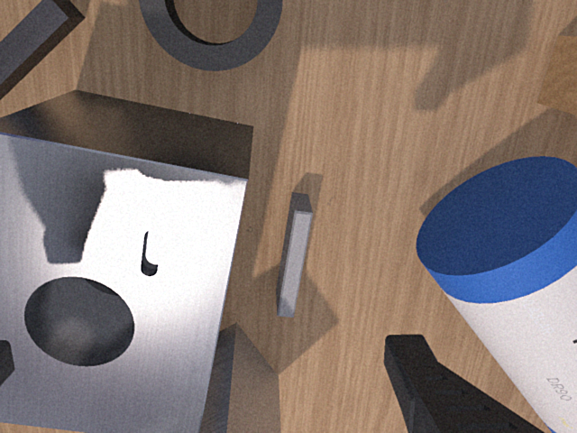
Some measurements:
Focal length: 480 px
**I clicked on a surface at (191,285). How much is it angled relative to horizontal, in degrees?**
0

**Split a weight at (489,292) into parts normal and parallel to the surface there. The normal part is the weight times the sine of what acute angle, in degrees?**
55

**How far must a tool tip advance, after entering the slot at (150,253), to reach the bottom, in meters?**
0.005

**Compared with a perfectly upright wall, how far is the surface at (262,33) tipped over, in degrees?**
90

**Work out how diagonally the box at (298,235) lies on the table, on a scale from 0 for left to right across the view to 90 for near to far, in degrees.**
81

